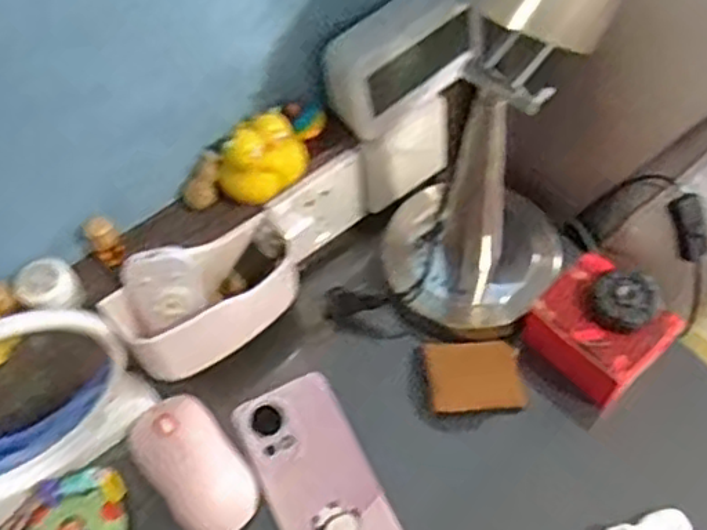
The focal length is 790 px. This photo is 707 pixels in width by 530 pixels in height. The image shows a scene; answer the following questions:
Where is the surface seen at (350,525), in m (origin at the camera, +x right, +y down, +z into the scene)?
(-0.002, 0.190, 0.573)

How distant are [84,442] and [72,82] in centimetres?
28.9

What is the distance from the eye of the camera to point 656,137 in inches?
46.95

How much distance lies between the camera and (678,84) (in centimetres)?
116.4

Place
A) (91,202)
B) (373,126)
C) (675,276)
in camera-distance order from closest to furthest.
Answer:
(91,202) < (373,126) < (675,276)

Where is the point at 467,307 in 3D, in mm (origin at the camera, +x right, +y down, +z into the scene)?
(96, 35, 659)

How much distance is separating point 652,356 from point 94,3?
44.3cm

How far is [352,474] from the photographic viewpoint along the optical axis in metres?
0.59

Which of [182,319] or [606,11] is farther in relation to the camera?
[182,319]

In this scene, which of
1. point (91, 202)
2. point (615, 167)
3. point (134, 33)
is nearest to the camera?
point (134, 33)

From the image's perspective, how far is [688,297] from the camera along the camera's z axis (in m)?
0.71

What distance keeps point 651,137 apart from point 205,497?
0.91 meters

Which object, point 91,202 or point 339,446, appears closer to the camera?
point 91,202

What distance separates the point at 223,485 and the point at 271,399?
7.3 centimetres

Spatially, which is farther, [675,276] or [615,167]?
[615,167]

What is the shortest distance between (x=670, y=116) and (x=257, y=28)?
84.7 cm

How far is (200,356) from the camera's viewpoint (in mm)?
598

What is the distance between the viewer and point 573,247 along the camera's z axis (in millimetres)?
694

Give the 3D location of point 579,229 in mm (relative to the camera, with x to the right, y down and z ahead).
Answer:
(201, -31, 693)

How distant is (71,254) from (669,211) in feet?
1.64

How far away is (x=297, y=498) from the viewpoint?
0.58 meters

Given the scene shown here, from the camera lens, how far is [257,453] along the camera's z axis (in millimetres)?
603

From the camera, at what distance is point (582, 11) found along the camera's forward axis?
40.6 centimetres
